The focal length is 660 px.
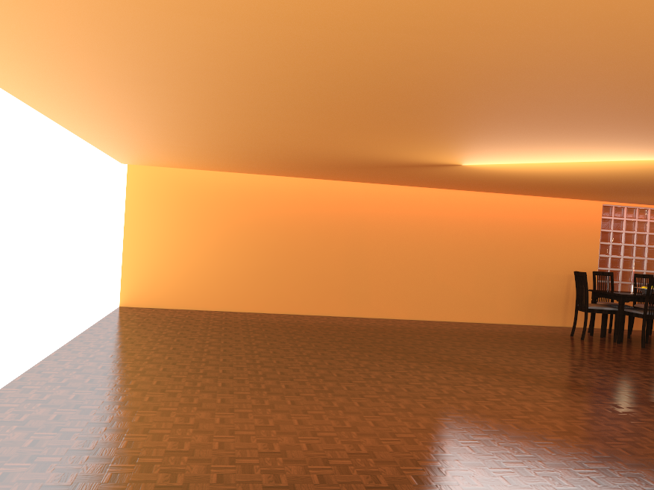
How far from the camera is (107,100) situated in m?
3.78

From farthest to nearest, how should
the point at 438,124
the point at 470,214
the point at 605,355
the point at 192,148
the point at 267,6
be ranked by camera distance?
the point at 470,214
the point at 605,355
the point at 192,148
the point at 438,124
the point at 267,6

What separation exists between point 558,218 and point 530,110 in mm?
6078

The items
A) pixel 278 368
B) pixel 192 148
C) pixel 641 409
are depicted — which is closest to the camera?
pixel 641 409

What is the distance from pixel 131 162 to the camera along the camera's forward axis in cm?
744

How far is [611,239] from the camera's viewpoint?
9115 millimetres

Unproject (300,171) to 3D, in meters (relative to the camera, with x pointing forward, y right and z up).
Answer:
(7.28, -0.29, 0.80)

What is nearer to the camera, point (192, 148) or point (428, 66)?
point (428, 66)

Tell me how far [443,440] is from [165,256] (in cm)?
553

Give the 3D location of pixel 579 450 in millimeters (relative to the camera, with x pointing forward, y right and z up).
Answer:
(3405, 1311, -1064)

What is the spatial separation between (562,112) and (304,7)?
1786 millimetres

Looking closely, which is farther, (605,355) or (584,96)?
(605,355)

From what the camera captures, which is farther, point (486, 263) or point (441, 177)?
point (486, 263)

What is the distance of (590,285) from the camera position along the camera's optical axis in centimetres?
906

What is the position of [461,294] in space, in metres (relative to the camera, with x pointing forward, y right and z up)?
(8.80, 1.79, -0.66)

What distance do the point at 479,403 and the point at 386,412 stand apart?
2.46ft

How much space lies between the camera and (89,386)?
4094 millimetres

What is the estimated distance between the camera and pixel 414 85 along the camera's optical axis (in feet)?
9.64

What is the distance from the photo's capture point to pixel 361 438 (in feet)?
11.0

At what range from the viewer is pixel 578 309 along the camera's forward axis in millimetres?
7980

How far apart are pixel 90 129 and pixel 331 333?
3.25 m

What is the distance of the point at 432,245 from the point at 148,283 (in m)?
3.67

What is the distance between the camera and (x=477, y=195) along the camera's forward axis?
8797 mm
